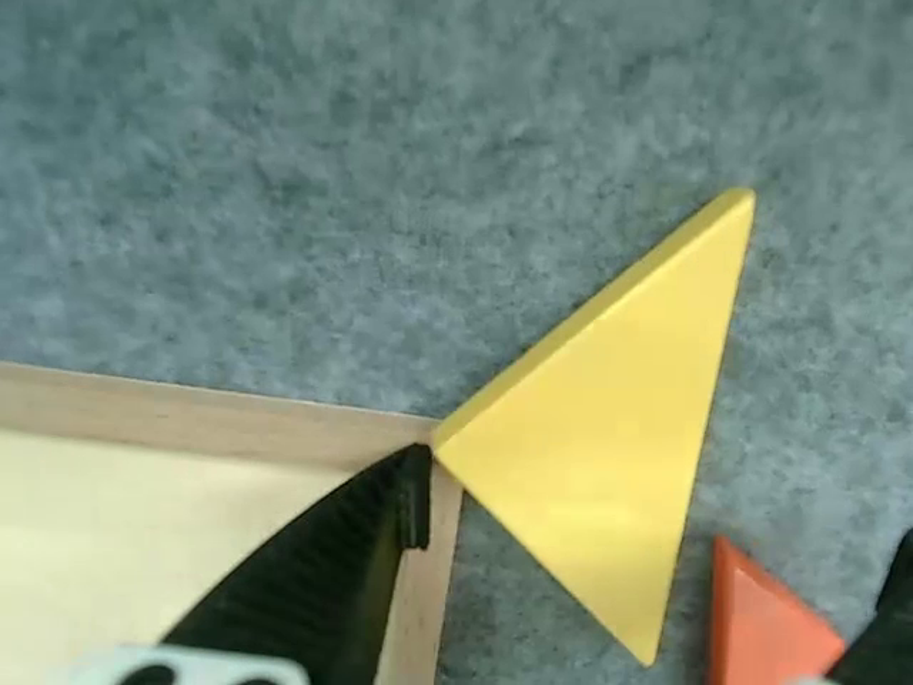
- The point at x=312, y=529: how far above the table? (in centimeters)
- 3.1 cm
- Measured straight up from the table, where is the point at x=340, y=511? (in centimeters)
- 2.6 cm
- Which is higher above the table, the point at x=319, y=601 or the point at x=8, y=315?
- the point at x=319, y=601
